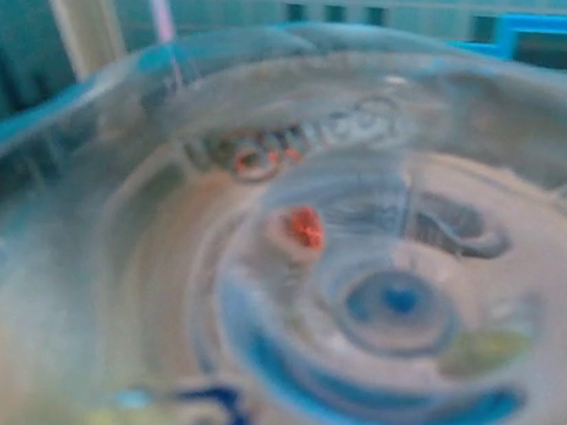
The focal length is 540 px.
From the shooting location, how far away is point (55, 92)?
0.589 meters

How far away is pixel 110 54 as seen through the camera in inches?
24.75

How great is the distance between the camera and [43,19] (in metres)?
0.556

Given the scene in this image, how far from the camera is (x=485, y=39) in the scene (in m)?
0.528

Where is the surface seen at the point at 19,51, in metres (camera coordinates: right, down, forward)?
(-0.252, -0.155, 0.532)

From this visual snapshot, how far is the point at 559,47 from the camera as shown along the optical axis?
0.515 meters

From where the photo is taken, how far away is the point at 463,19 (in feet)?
1.710

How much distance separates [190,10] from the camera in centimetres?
58.3

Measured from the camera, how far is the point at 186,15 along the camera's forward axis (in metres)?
0.588

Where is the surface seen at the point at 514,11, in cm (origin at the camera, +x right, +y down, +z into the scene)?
(22.9, -20.0, 50.4)

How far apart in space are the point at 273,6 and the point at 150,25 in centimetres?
14.4

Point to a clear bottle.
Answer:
(405, 304)
